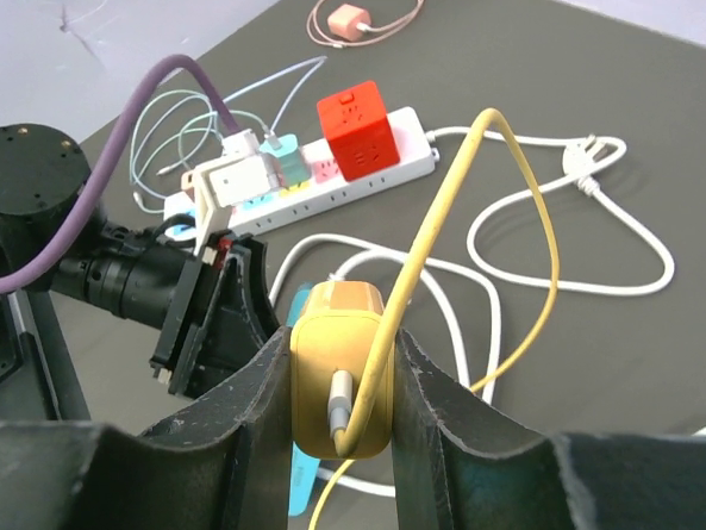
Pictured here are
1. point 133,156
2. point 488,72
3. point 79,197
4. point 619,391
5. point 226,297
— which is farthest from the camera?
point 133,156

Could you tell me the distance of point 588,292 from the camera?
36.8 centimetres

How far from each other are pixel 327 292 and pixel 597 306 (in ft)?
0.968

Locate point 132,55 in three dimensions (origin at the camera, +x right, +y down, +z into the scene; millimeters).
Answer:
(-360, -342, 767)

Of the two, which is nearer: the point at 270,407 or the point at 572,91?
the point at 270,407

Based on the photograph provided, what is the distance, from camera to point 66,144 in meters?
0.246

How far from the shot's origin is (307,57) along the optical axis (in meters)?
0.662

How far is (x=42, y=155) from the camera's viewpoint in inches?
9.43

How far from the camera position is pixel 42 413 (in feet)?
1.523

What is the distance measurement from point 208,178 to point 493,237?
0.839 ft

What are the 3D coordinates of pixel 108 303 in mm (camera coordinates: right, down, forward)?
(-154, 24, 293)

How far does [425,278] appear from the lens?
0.415 m

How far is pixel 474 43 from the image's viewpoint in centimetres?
57.2

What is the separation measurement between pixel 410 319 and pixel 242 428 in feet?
1.104

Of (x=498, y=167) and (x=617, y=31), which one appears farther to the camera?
(x=617, y=31)

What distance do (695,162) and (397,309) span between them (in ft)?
1.374

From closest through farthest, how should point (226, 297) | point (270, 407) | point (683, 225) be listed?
1. point (270, 407)
2. point (226, 297)
3. point (683, 225)

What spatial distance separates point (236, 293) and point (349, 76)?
1.394 ft

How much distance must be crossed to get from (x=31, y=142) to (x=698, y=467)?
0.293 metres

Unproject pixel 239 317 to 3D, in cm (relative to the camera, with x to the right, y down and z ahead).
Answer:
(-6.9, 3.2, 28.4)

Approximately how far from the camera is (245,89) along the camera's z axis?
665mm

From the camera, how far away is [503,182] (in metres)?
0.449

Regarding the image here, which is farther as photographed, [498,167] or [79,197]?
[498,167]
